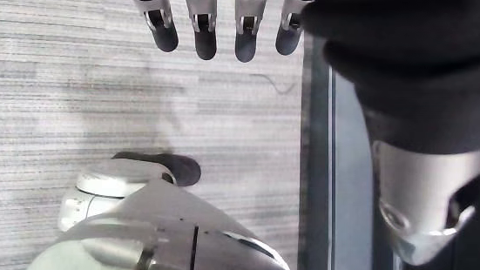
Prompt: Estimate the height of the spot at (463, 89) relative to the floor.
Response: 55.2 cm

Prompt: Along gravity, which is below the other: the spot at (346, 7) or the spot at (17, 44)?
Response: the spot at (17, 44)

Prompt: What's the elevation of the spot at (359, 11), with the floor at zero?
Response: 54.5 cm

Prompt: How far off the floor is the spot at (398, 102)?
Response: 54.2 cm

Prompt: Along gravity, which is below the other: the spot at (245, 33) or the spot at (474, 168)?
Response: the spot at (245, 33)

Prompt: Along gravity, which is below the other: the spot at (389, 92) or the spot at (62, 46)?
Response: the spot at (62, 46)

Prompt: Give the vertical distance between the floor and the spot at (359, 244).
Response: 14.8 cm

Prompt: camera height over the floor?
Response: 59.6 cm

